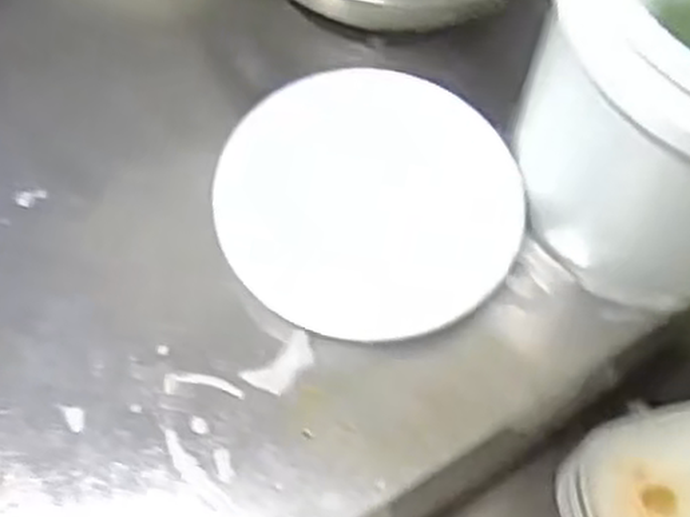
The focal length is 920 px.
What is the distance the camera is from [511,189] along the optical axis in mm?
593

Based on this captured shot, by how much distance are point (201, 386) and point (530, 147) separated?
0.848 ft

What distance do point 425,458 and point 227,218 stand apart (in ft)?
0.637

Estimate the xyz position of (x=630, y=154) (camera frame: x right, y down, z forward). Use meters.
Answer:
(0.168, -0.060, 0.563)

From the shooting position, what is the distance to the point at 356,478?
1.723 ft

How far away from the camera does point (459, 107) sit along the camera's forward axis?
622 millimetres

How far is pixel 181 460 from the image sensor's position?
521mm

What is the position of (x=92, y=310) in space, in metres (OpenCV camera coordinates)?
(-0.159, 0.033, 0.566)

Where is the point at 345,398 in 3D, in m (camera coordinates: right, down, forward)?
(0.000, 0.086, 0.549)

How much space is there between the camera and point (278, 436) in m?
0.533

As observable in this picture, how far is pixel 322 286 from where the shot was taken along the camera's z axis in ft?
1.879

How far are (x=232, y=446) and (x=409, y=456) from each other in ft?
0.344

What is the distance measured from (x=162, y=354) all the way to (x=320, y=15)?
0.273 meters

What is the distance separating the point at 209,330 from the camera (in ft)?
1.825

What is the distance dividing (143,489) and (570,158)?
32.9 cm

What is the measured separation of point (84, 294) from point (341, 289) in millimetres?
162

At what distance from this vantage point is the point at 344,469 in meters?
0.527

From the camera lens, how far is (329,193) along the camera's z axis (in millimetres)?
601
